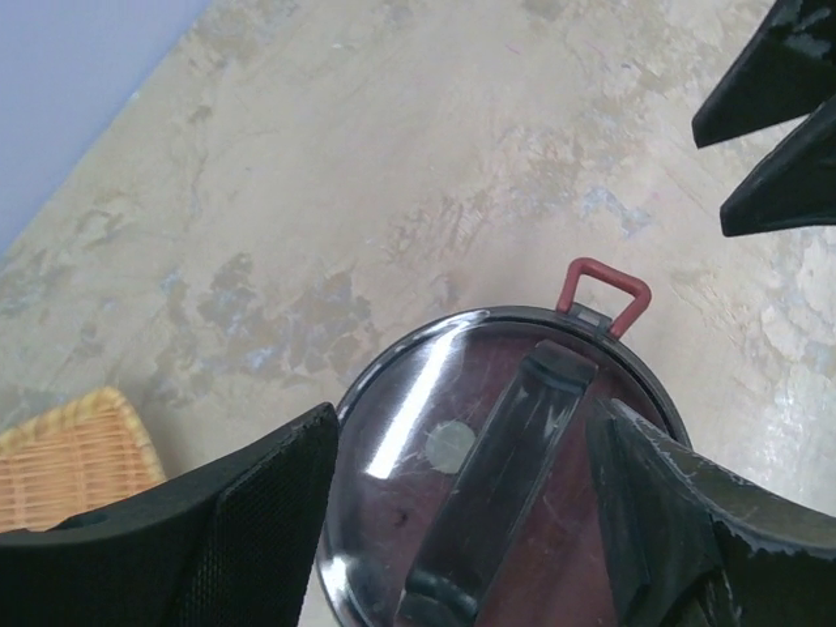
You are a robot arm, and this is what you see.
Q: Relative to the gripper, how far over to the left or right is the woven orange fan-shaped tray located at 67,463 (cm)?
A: left by 28
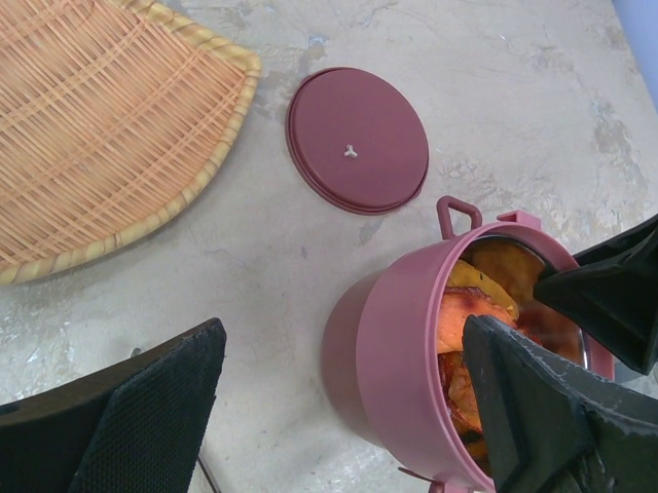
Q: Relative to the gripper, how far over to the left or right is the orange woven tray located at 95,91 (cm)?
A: left by 19
